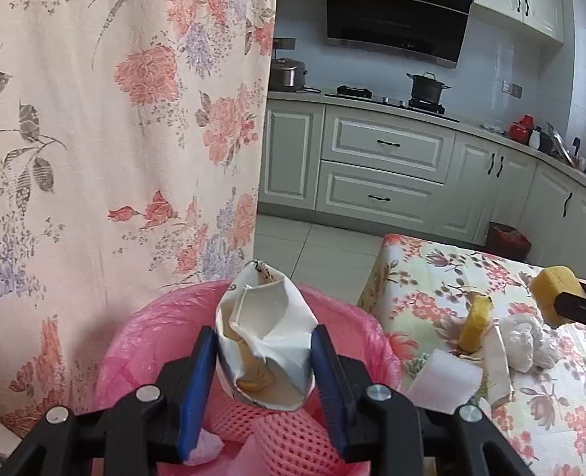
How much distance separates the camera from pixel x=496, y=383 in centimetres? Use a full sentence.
In this image, the depth of pixel x=496, y=383 is roughly 24.8 centimetres.
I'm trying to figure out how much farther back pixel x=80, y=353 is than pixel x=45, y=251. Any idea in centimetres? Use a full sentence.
Along the viewing axis, pixel x=80, y=353 lies beyond pixel x=45, y=251 by 4.3 centimetres.
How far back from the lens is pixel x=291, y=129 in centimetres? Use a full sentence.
Pixel x=291, y=129 is at a depth of 169.8 centimetres.
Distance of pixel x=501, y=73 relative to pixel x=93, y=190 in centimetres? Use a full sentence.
The distance of pixel x=93, y=190 from pixel x=501, y=73 is about 247.8 centimetres.
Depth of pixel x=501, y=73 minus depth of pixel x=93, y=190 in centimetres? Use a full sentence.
With pixel x=93, y=190 set to zero depth, pixel x=501, y=73 sits at 139.5 centimetres.
